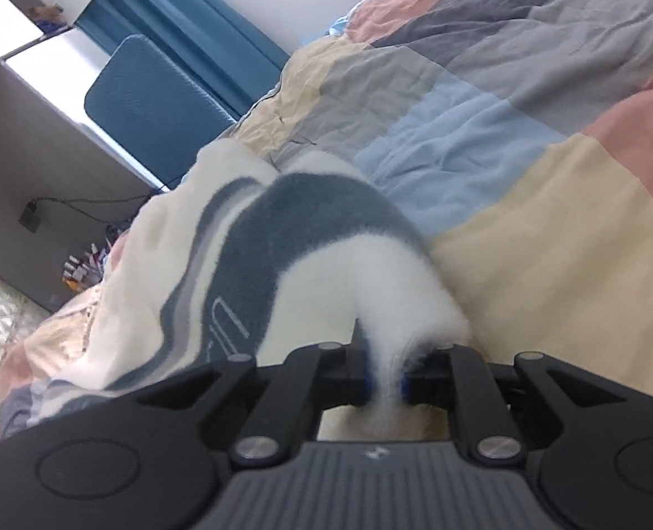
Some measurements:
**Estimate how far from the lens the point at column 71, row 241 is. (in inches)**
57.4

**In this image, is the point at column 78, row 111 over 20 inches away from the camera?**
yes

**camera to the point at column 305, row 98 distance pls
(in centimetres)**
51.1

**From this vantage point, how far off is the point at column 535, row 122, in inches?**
8.8

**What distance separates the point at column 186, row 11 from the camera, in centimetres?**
169.1

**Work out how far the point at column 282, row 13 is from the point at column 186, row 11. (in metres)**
0.518

